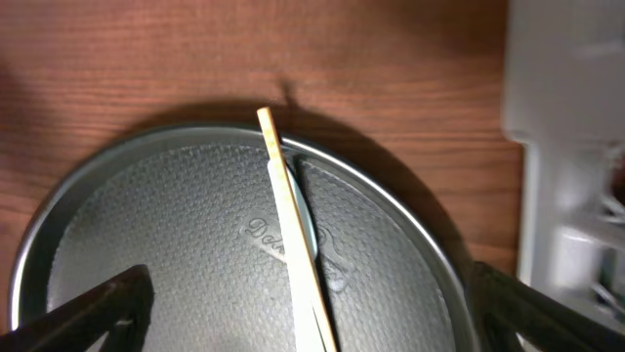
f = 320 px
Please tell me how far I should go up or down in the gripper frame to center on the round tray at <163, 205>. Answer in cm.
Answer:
down 4.8 cm
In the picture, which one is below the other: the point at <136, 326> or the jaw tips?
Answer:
the point at <136, 326>
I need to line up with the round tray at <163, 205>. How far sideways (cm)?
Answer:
left 11.0 cm
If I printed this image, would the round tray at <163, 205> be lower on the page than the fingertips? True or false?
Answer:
false
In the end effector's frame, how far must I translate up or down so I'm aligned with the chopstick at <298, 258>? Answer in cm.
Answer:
down 6.9 cm
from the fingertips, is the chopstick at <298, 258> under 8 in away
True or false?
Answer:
true
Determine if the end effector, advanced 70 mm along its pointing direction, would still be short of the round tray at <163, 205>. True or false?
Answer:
true
